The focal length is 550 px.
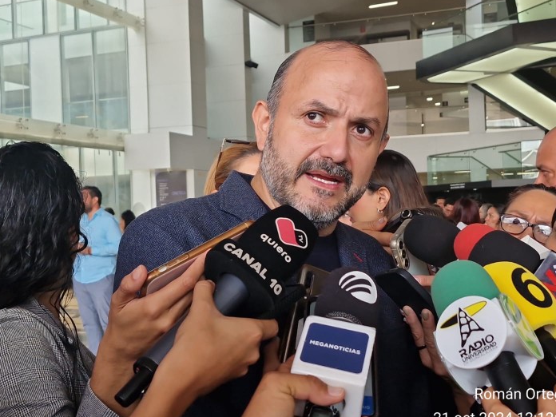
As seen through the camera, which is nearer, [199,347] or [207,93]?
[199,347]

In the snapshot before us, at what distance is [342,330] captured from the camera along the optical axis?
0.83 meters

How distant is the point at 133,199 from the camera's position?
42.3 ft

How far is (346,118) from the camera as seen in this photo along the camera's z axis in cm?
131

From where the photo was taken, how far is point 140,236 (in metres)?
1.29

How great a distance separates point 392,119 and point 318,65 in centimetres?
1622

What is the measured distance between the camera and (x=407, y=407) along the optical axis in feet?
4.64

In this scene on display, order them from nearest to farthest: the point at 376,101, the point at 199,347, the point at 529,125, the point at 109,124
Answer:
the point at 199,347 → the point at 376,101 → the point at 109,124 → the point at 529,125

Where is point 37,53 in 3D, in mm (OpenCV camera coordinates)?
(-4671, -3023, 10678)

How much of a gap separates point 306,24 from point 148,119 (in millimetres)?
6767

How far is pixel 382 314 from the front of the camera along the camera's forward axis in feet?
4.80

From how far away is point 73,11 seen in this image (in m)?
11.4

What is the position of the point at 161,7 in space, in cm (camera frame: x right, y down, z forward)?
(-274, -474, 1296)

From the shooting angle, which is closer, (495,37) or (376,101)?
(376,101)

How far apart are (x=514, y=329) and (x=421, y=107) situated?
16985 millimetres

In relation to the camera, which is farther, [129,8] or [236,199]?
[129,8]

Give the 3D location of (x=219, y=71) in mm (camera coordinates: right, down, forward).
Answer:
(-1688, -3938, 15806)

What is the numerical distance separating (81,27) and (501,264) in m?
12.2

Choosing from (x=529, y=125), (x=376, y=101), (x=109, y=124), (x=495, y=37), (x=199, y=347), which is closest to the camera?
(x=199, y=347)

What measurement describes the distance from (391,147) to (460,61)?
4466 millimetres

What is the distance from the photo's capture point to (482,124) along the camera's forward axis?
620 inches

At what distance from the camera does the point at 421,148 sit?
15.9m

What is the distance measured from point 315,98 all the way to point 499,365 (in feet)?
2.47
